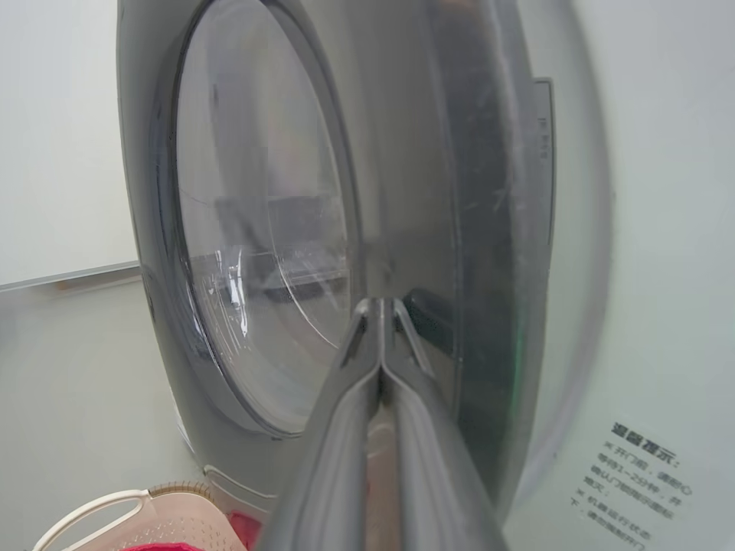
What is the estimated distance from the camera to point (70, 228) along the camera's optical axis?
96.7 cm

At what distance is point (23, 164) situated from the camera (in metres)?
0.88

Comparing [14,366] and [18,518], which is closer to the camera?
[18,518]

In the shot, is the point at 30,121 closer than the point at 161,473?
No

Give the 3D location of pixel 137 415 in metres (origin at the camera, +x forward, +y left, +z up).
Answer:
(0.710, 0.459, -0.279)

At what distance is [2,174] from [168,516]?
3.088ft

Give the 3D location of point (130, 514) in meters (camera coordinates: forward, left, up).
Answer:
(0.380, 0.261, -0.262)

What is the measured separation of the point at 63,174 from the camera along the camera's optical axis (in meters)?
0.93

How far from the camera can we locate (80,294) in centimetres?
119.5

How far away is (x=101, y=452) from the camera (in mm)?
616

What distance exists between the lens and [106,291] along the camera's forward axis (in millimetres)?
1223

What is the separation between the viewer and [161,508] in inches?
15.39

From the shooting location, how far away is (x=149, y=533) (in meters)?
0.38

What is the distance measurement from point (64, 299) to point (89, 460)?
0.75m

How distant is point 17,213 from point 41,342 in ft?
1.06

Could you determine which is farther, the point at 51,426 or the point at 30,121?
the point at 30,121

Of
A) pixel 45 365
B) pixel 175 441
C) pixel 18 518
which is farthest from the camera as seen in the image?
pixel 45 365

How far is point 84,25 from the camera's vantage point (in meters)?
0.93

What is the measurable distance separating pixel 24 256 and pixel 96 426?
53.5cm

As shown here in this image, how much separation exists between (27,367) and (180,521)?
715mm

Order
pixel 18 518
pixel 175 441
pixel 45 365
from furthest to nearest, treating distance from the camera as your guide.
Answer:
pixel 45 365
pixel 175 441
pixel 18 518

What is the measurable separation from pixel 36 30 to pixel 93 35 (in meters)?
0.12

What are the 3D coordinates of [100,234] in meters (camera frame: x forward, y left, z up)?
(1.024, 0.738, 0.113)
